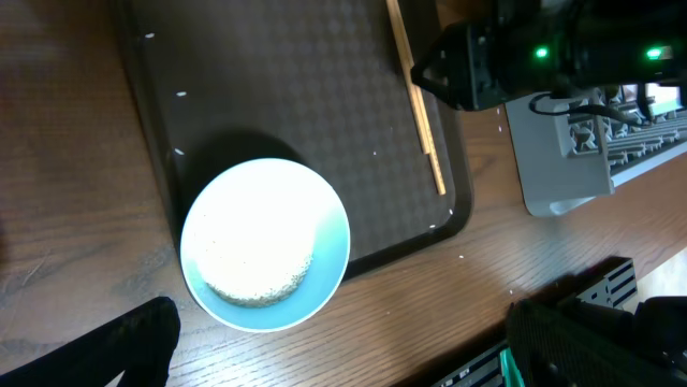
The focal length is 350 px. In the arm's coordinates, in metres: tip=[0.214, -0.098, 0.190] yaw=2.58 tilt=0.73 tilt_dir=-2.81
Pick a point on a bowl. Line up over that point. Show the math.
Bowl: at (268, 198)
Going straight down, the gripper lands at: (219, 258)
Offset right in the image ~ 0.035 m
Offset up in the image ~ 0.046 m
Image right, in the arm's axes = (cos(yaw), sin(yaw)) = (cos(2.58), sin(2.58)) = (-0.846, 0.533)
Image up, in the arm's axes = (-sin(yaw), cos(yaw)) = (-0.533, -0.846)
Move = offset right * image right + offset up * image up = 0.035 * (-0.846, 0.533) + 0.046 * (-0.533, -0.846) = (-0.054, -0.020) m
Target = tip + move = (0.214, -0.098) + (-0.054, -0.020) = (0.160, -0.118) m
Distance to move = sqrt((-0.054)**2 + (-0.020)**2) = 0.058 m
Lined up to begin with (within 0.02 m)? 0.058 >= 0.02, so no
